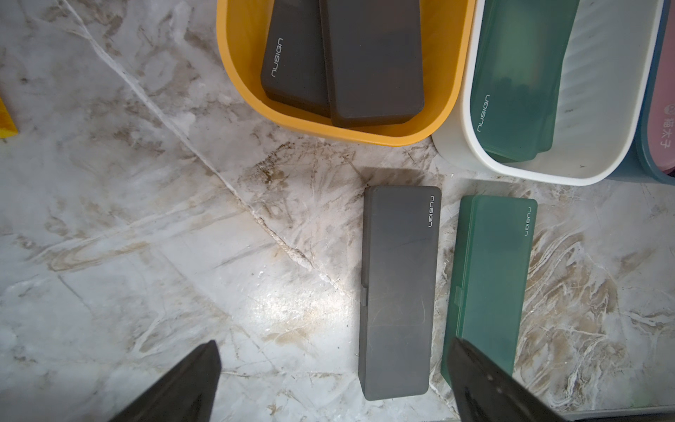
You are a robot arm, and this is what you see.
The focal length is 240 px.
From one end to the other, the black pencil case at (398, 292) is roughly 19.1 cm.
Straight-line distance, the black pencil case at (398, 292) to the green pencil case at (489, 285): 9.7 cm.
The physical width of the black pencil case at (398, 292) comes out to 7.2 cm.
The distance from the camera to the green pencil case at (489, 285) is 23.7 cm.
